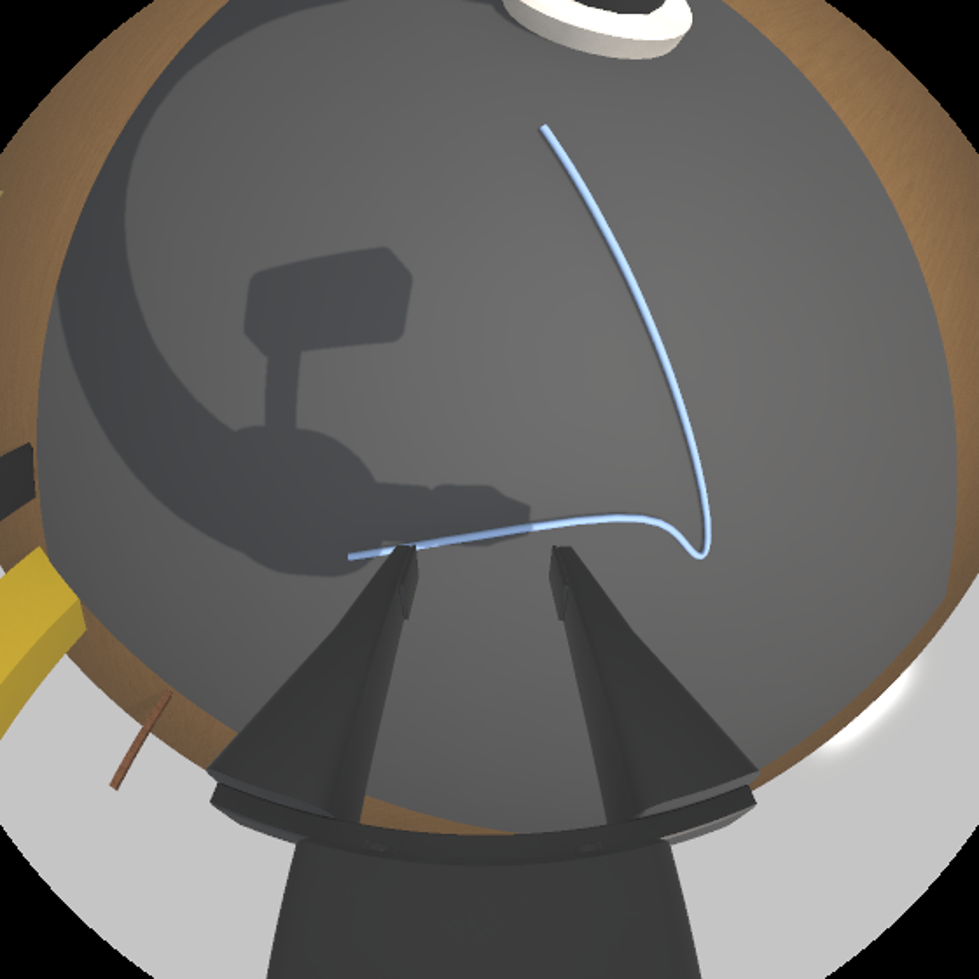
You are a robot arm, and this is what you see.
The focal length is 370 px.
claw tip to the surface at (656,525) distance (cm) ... 8.8
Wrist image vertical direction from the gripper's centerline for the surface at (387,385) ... up
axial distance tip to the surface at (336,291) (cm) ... 3.3
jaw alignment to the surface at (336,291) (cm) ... 6.0 left, 10.5 up
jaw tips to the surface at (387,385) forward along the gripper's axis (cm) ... 3.3
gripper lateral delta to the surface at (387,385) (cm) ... 4.0 left
